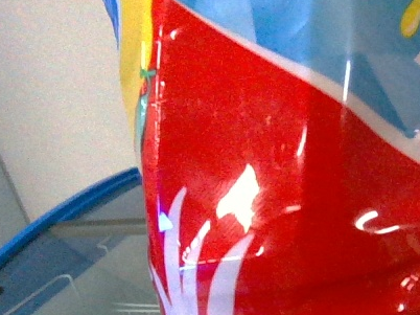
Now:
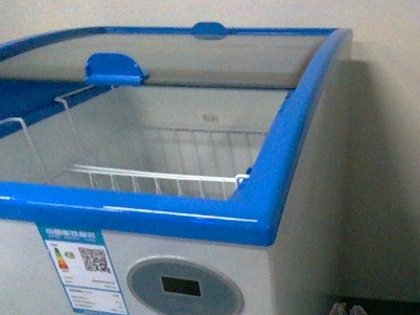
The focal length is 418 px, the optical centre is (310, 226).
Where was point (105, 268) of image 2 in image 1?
out of view
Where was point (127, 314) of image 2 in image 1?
out of view
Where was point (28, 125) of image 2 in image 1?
[76, 280]
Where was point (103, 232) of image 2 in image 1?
out of view
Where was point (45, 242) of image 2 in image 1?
out of view
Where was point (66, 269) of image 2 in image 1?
out of view
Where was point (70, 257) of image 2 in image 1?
out of view
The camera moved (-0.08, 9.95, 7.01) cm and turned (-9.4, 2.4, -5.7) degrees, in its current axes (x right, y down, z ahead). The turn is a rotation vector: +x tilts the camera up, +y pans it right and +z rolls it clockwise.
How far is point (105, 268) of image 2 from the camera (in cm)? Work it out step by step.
Match in image 1: out of view, so can't triangulate
Depth by eye ≈ 40.2 cm
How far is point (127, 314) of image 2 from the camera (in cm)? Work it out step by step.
Match in image 1: out of view, so can't triangulate
Depth by eye ≈ 43.0 cm
